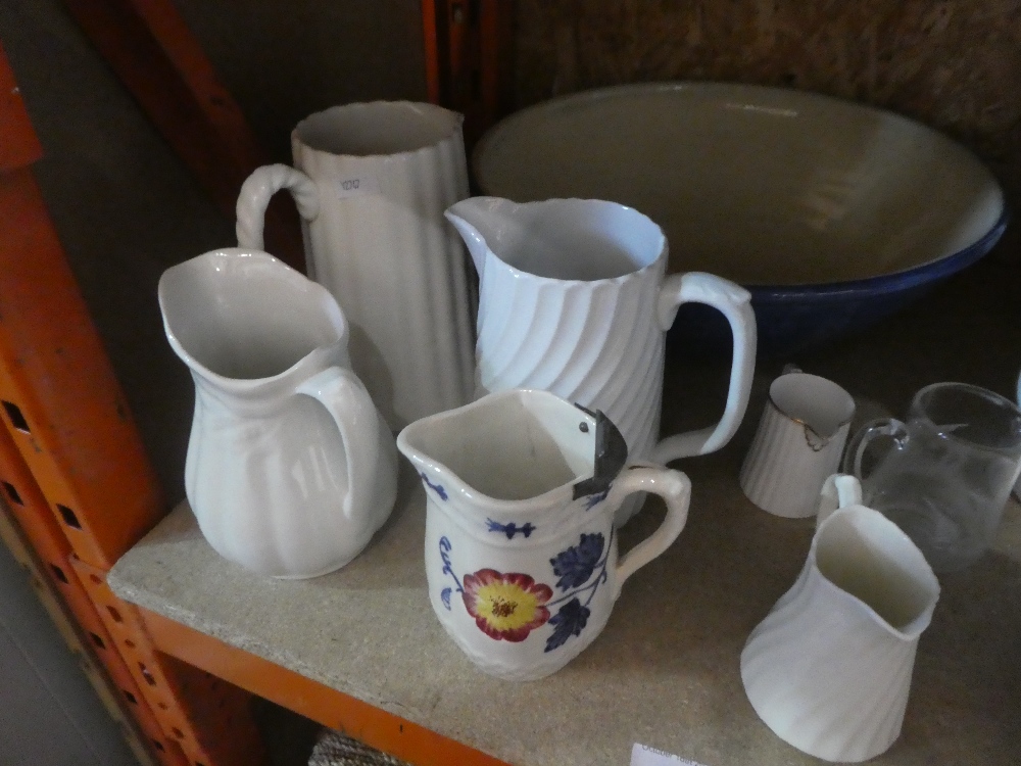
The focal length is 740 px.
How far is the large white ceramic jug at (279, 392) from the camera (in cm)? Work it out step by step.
Edges: (256, 249), (301, 578)
Actual size ≈ 20.5 cm
Size in the image = √((301 - 256)² + (578 - 249)²) = 332 px
Distance from the camera = focal length · actual size / size in the image = 740 · 20.5 / 332 = 45.7 cm
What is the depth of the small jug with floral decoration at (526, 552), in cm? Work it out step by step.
Edges: (426, 519), (687, 519)
Actual size ≈ 14.3 cm
Size in the image = 687 - 426 = 261 px
Distance from the camera = focal length · actual size / size in the image = 740 · 14.3 / 261 = 40.5 cm
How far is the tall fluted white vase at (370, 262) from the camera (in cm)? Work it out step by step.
Edges: (394, 100), (394, 431)
Actual size ≈ 23.3 cm
Size in the image = 431 - 100 = 331 px
Distance from the camera = focal length · actual size / size in the image = 740 · 23.3 / 331 = 52.1 cm
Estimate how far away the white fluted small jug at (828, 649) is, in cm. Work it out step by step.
Edges: (907, 535), (779, 738)
Actual size ≈ 12.5 cm
Size in the image = √((907 - 779)² + (738 - 535)²) = 240 px
Distance from the camera = focal length · actual size / size in the image = 740 · 12.5 / 240 = 38.5 cm
